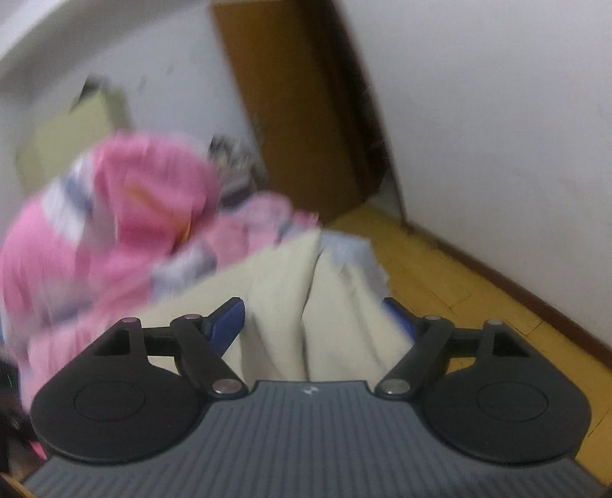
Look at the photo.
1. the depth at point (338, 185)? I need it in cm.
Close to 220.8 cm.
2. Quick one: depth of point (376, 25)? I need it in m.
Looks like 1.093 m.
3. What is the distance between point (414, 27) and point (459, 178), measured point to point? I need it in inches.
Best guess: 26.7 in.
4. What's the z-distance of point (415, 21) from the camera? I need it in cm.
85.3 cm.
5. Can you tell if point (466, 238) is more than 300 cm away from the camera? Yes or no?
No.
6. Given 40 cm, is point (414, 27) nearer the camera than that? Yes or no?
No.
